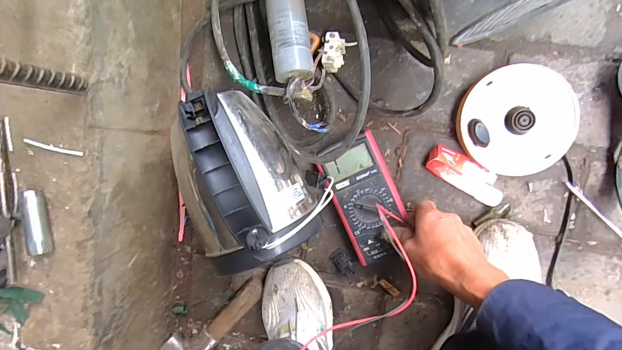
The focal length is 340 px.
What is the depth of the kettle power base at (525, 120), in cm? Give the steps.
Edges: (455, 120), (580, 120)
Physical span ≈ 16.3 cm
Apparent span = 580 − 455 = 125 px
Distance from the camera = focal length × physical span ÷ apparent span = 340 × 16.3 ÷ 125 = 44.3 cm
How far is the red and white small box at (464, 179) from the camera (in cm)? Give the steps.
Edges: (428, 153), (503, 197)
Physical span ≈ 11.9 cm
Apparent span = √((503 − 428)² + (197 − 153)²) = 87 px
Distance from the camera = focal length × physical span ÷ apparent span = 340 × 11.9 ÷ 87 = 46.5 cm
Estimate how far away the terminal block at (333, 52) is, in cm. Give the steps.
Edges: (337, 31), (330, 73)
Physical span ≈ 5.5 cm
Apparent span = √((337 − 330)² + (73 − 31)²) = 43 px
Distance from the camera = focal length × physical span ÷ apparent span = 340 × 5.5 ÷ 43 = 43.5 cm
